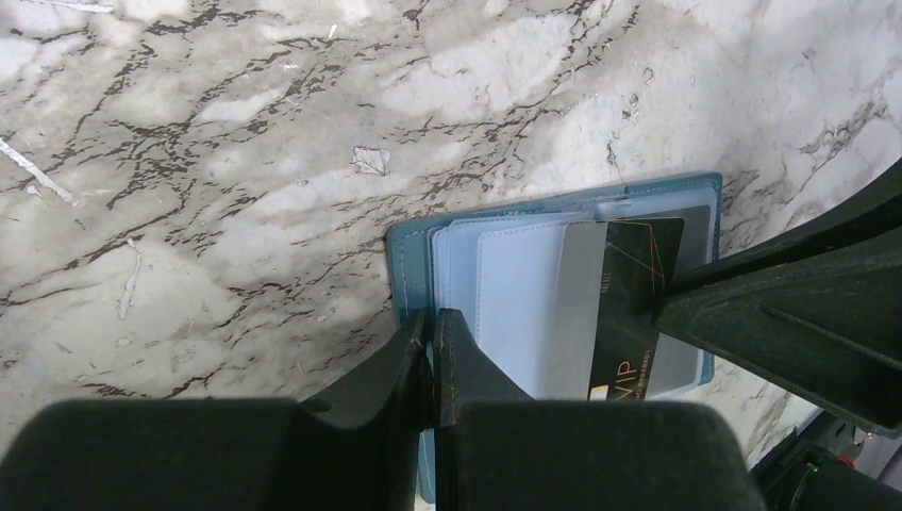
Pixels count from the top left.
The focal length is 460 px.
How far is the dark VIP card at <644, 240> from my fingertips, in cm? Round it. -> 9 cm in a straight line.
